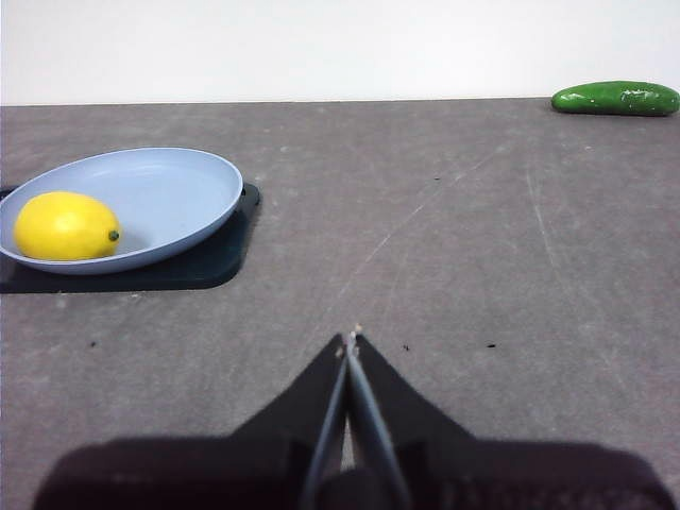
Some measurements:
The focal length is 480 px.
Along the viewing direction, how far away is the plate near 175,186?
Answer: It's 45.7 cm away.
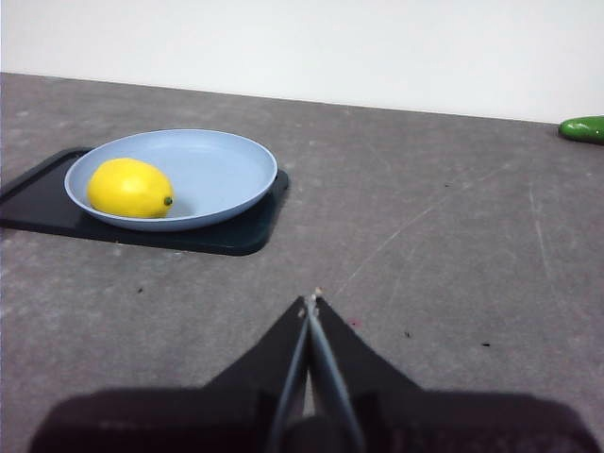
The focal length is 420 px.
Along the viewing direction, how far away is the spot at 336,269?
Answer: It's 35.0 cm away.
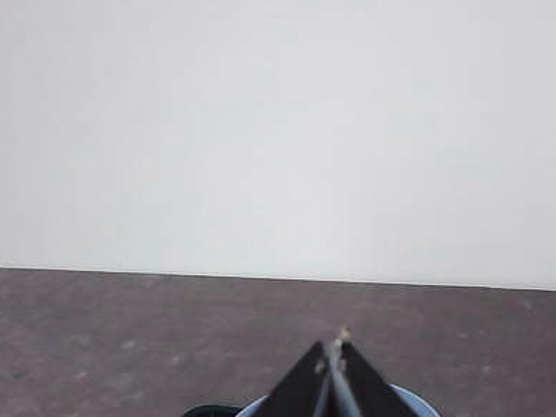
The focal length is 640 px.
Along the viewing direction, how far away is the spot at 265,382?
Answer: It's 66.1 cm away.
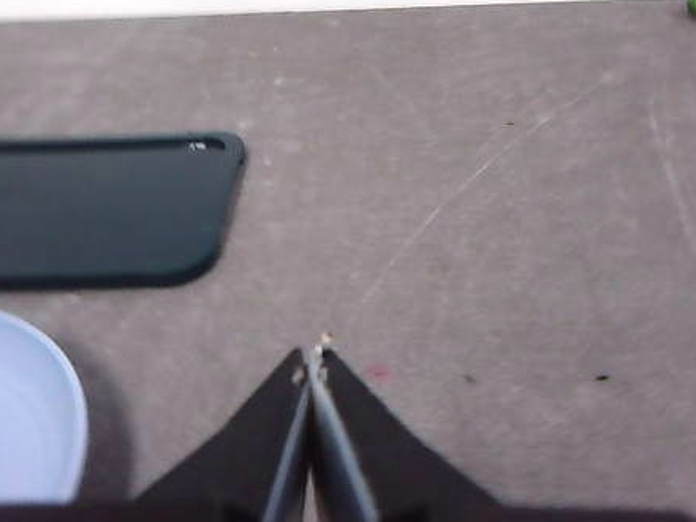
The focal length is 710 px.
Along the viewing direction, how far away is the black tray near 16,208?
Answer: It's 41.1 cm away.
